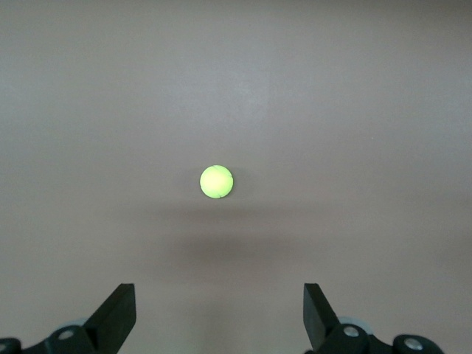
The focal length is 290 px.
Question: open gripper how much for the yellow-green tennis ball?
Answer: 0.065 metres

